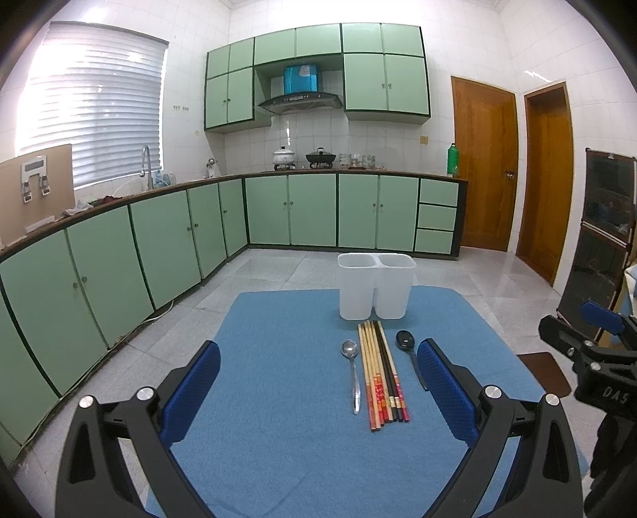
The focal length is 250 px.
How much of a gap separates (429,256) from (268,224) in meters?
1.597

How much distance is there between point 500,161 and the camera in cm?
201.4

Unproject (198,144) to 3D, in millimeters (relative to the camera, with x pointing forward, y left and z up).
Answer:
(2121, 1284, 1341)

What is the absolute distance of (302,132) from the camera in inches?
94.26

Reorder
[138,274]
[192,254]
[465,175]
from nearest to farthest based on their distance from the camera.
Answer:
[138,274] → [192,254] → [465,175]

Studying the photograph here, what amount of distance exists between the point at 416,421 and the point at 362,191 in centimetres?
201.3

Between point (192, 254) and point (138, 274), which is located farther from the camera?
point (192, 254)

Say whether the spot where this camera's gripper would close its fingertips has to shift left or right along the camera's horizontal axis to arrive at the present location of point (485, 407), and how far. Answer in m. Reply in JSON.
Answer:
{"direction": "right", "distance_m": 0.055}

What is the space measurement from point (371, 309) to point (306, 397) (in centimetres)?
26.0

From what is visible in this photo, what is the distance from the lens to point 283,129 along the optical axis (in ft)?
7.915

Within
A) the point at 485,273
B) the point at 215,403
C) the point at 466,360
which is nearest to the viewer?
the point at 215,403

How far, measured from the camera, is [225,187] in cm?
195.1

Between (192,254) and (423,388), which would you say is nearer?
(423,388)

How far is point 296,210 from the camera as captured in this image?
7.382 ft

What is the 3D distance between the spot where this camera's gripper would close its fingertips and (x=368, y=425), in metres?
0.227

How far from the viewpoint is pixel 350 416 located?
0.284 meters

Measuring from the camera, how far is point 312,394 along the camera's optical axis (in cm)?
32.2

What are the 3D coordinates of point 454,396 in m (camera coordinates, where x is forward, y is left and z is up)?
(0.070, -0.049, -0.046)

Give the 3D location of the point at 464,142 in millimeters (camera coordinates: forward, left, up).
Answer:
(2047, -1598, 1408)

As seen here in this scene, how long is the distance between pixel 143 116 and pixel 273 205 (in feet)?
5.067

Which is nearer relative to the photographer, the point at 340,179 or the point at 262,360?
the point at 262,360

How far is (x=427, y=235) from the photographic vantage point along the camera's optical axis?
2068mm

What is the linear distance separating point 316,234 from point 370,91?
1.472 meters

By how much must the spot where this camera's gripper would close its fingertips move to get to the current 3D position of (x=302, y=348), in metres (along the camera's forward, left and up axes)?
(0.287, 0.029, -0.102)

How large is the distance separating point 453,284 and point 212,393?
6.003 feet

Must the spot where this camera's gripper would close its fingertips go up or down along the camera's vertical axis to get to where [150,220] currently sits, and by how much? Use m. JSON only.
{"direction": "up", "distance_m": 0.332}

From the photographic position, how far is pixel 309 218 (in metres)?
2.260
